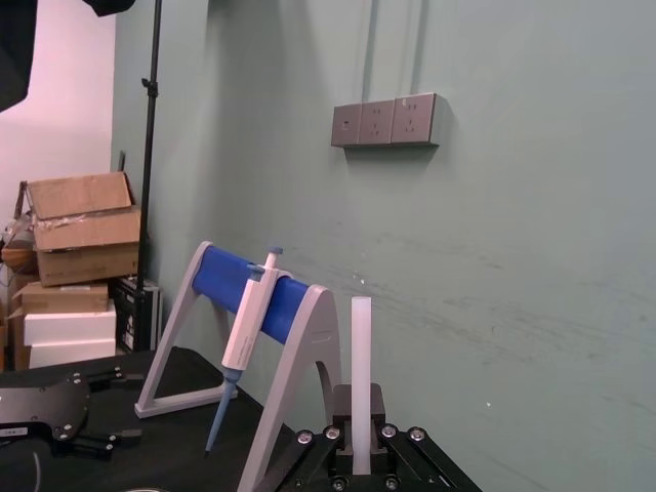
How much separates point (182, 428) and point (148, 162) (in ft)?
2.65

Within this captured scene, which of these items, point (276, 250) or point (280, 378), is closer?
point (280, 378)

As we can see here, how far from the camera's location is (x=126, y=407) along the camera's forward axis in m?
0.63

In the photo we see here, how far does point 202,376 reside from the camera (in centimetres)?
76.8

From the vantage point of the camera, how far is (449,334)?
0.73 m

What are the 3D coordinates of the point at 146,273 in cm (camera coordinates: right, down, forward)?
(-87.0, 9.7, 188.1)

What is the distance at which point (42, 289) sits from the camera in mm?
1590

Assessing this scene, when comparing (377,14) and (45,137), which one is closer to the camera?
(377,14)

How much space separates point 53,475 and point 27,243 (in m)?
1.81

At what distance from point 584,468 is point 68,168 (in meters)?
2.63

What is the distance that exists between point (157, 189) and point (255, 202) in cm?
80.6

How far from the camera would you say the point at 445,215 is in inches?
28.88

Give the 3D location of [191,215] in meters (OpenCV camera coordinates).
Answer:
(-0.532, -0.139, 1.521)

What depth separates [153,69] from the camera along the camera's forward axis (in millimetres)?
1065

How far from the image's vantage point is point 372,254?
2.823 ft

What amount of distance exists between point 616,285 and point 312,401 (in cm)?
72.1

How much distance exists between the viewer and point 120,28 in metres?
2.21

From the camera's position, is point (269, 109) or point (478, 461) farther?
point (269, 109)

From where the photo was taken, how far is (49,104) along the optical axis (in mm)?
2144

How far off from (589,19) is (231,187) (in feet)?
3.32

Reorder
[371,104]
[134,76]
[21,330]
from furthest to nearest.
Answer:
[134,76], [21,330], [371,104]

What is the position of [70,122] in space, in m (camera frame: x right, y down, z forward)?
(-1.454, -0.723, 2.219)

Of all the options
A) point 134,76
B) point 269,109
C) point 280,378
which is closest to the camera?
point 280,378
